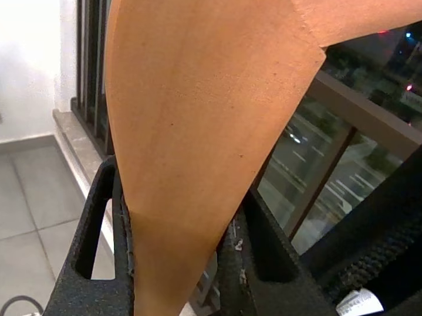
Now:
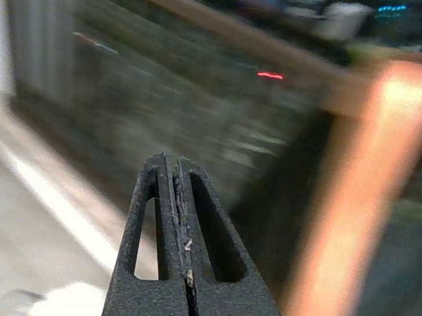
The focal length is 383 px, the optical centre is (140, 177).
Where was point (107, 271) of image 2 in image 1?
hidden
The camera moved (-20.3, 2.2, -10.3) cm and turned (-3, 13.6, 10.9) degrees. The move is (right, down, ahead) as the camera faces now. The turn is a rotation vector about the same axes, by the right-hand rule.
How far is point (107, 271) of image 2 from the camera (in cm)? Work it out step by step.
In image 1: hidden, so can't triangulate
Depth by eye ≈ 155.2 cm
